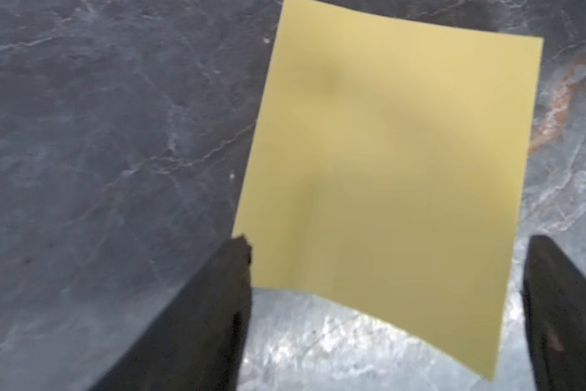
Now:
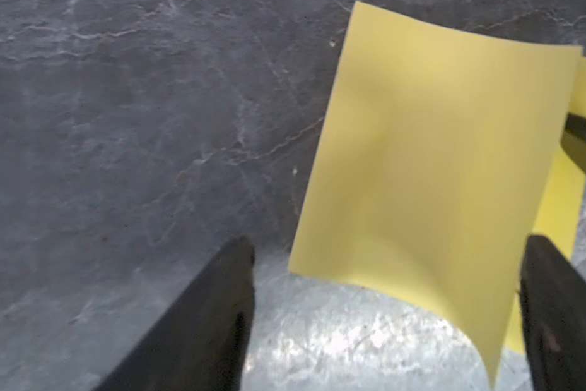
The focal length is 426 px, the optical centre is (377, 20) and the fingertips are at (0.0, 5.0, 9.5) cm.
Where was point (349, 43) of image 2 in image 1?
[279, 39]
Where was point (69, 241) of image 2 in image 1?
out of view
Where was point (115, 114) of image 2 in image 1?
[33, 128]
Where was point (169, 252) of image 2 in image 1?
[100, 269]
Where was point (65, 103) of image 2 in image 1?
out of view
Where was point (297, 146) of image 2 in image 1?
[234, 149]
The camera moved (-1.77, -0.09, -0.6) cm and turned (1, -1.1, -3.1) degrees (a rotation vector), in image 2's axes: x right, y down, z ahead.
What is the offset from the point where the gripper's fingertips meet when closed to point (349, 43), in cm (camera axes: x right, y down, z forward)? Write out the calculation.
Match in image 1: (279, 39)
Lens distortion: small
With the camera's turn undone = (279, 39) rotated by (-1, 1.1, 3.1) degrees = (286, 41)
Disparity in x = 286 − 349 = -63 px
Pixels from centre = 286 − 377 = -91 px
Depth = (focal length × move right − pixels from centre × move ahead) / disparity = (426 × (-1.77) − (-91) × (-0.6)) / (-63) = (-754.02 − 54.6) / (-63) = -808.62 / (-63) = 12.8 cm
Right of the camera = (x − centre x) × depth / focal length = (349 − 377) × 12.8 / 426 = -0.8 cm
Down from the camera = (y − centre y) × depth / focal length = (43 − 20) × 12.8 / 426 = 0.7 cm
From the fingertips = (right, down, depth) − fingertips = (-0.8, 0.7, 12.8) − (0.0, 5.0, 9.5) = (-0.8, -4.3, 3.3) cm
Is that point where the fingertips would close? no
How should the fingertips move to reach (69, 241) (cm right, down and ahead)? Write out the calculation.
Match in image 1: out of view, so can't triangulate
Depth by eye ≈ 12.1 cm
Right of the camera ≈ -8.8 cm
Down from the camera ≈ 5.9 cm
From the fingertips = (right, down, depth) − fingertips = (-8.8, 5.9, 12.1) − (0.0, 5.0, 9.5) = (-8.8, 0.9, 2.6) cm
Is that point where the fingertips would close? no
